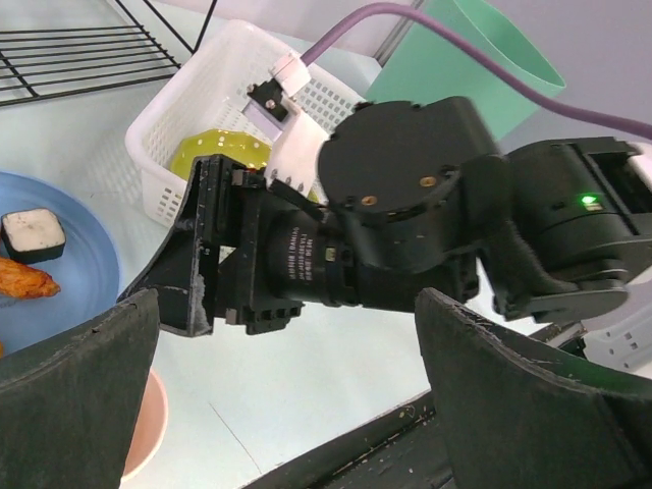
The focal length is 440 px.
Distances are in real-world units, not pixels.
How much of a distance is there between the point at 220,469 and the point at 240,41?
0.525m

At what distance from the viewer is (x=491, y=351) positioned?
96 millimetres

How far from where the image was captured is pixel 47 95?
0.457 m

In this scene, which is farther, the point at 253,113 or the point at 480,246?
the point at 253,113

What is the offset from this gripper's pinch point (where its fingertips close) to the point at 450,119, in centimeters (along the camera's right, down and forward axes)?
(6.1, -6.7, 2.2)

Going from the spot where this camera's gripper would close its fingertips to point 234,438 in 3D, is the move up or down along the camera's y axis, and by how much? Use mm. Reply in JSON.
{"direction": "down", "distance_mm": 151}

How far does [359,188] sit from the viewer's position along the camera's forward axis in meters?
0.168

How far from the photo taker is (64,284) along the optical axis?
0.361m

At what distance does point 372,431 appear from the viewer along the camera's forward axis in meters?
0.465

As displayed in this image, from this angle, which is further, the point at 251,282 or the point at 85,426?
the point at 251,282

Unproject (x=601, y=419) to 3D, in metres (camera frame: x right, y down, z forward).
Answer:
(0.038, 0.024, 0.063)

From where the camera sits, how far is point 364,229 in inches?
6.82

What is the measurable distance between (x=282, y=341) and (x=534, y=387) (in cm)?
39.9

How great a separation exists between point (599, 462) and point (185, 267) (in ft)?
0.731

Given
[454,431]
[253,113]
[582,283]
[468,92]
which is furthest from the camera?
[468,92]

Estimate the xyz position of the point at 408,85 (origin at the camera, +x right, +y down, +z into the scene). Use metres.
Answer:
(0.125, -0.247, 0.688)

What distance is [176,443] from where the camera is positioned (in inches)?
13.69

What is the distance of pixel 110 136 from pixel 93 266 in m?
0.178

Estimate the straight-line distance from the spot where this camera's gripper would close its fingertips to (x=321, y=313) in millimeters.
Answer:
372

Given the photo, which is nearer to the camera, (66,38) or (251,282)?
(251,282)

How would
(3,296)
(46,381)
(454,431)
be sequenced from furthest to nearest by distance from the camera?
(3,296) > (454,431) > (46,381)

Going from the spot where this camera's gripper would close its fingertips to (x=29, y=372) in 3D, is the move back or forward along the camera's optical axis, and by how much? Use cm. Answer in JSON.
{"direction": "back", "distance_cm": 7.3}

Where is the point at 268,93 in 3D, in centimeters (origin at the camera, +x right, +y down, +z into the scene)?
(-3.7, -9.4, 27.1)

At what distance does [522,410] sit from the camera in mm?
84

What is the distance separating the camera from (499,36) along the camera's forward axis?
0.769 metres

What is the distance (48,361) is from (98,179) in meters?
0.413

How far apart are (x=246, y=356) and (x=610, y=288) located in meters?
0.318
